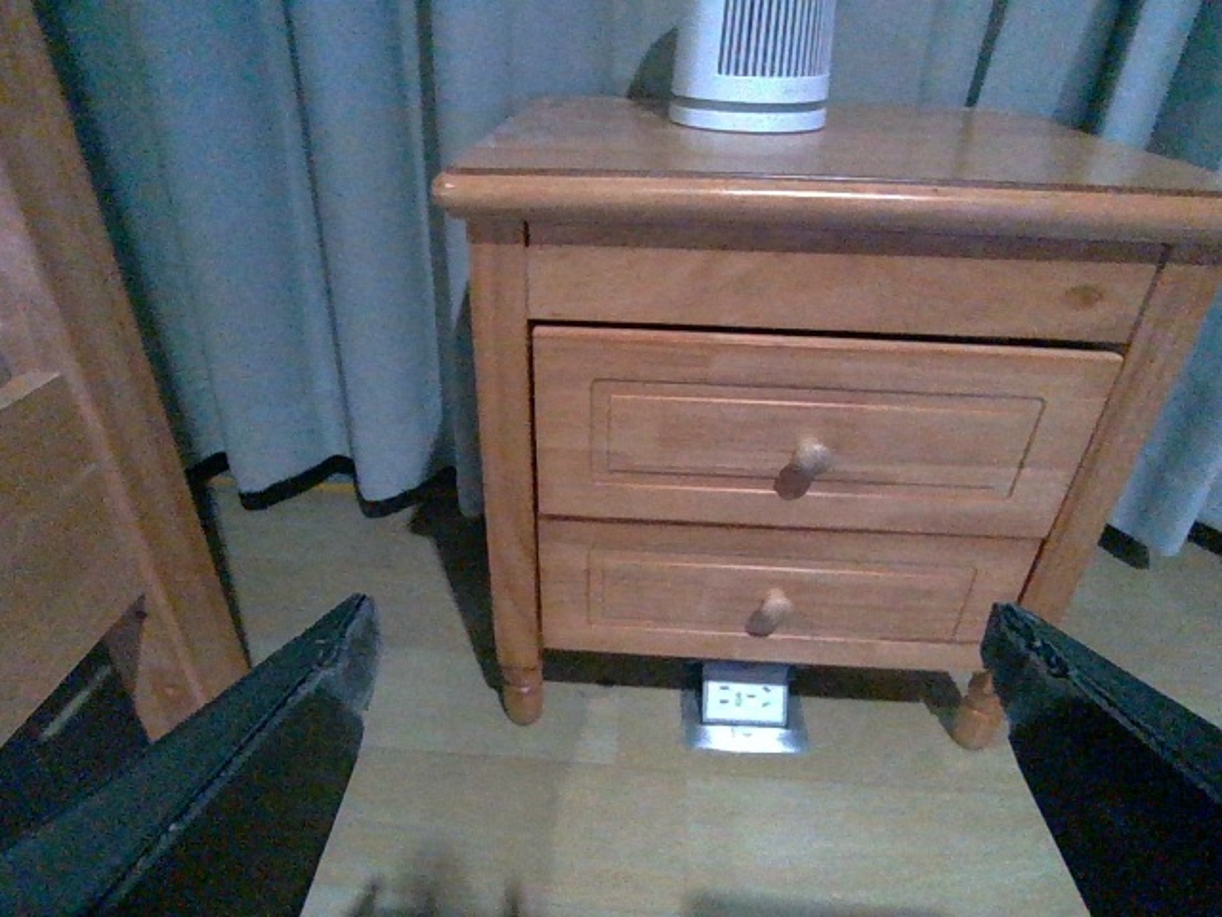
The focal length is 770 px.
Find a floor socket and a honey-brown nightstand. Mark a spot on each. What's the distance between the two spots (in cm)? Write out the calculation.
Floor socket: pixel (745, 705), depth ≈ 69.9 cm
Honey-brown nightstand: pixel (501, 383), depth ≈ 46.6 cm
Offset across the image ≈ 33.0 cm
Depth offset = 69.9 − 46.6 = 23.3 cm
Straight-line distance = √(offset across the image² + depth offset²) = √(33.0² + 23.3²) = 40.4 cm
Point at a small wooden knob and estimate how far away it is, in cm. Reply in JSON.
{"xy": [806, 465], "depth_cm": 48.4}
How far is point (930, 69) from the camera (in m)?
0.706
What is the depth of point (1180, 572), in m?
0.876
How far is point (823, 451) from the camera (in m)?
0.479
